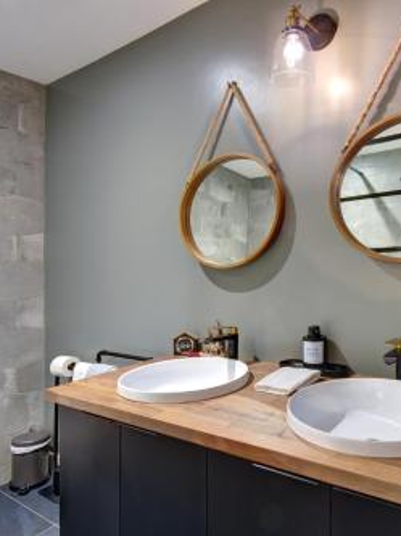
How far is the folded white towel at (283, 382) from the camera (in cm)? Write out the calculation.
Edges: (254, 387), (320, 372)
Actual size ≈ 20.7 cm
Size in pixels = √((320 - 254)² + (387 - 372)²) = 68 px
Focal length ≈ 410 px
Depth = focal length × actual size / size in pixels = 410 × 20.7 / 68 = 124.8 cm
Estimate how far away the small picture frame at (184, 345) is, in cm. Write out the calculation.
Edges: (172, 344), (201, 344)
Actual size ≈ 12.3 cm
Size in pixels = 201 - 172 = 29 px
Depth = focal length × actual size / size in pixels = 410 × 12.3 / 29 = 173.9 cm
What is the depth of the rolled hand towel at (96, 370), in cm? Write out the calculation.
Edges: (71, 377), (115, 366)
Actual size ≈ 21.4 cm
Size in pixels = √((115 - 71)² + (377 - 366)²) = 45 px
Depth = focal length × actual size / size in pixels = 410 × 21.4 / 45 = 195.0 cm
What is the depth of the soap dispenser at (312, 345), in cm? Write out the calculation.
Edges: (314, 324), (314, 366)
Actual size ≈ 14.4 cm
Size in pixels = 366 - 324 = 42 px
Depth = focal length × actual size / size in pixels = 410 × 14.4 / 42 = 140.6 cm
